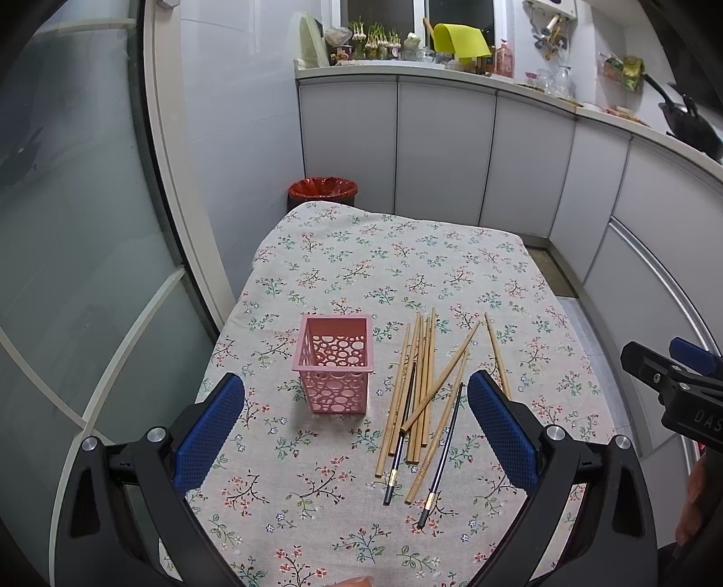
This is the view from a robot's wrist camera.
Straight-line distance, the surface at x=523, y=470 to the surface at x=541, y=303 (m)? 0.500 m
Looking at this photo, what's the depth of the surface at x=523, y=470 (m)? 0.058 m
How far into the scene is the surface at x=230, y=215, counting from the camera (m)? 0.628 m
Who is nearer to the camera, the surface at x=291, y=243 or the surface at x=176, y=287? the surface at x=176, y=287
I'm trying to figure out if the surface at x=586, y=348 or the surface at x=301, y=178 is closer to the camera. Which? the surface at x=586, y=348
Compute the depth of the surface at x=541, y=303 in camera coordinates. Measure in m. 0.451 m
